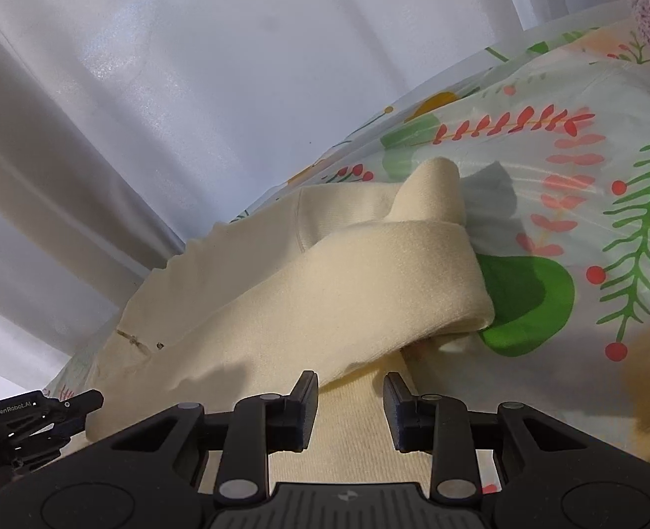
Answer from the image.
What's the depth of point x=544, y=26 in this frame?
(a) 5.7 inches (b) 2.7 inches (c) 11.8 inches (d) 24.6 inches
c

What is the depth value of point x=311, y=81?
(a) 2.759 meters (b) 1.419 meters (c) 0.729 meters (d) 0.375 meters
d

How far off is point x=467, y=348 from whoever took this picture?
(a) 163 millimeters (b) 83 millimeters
a

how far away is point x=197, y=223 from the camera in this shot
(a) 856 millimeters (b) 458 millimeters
b

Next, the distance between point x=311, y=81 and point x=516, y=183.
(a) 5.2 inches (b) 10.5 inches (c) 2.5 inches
b

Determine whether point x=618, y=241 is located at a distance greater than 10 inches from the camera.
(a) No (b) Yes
a

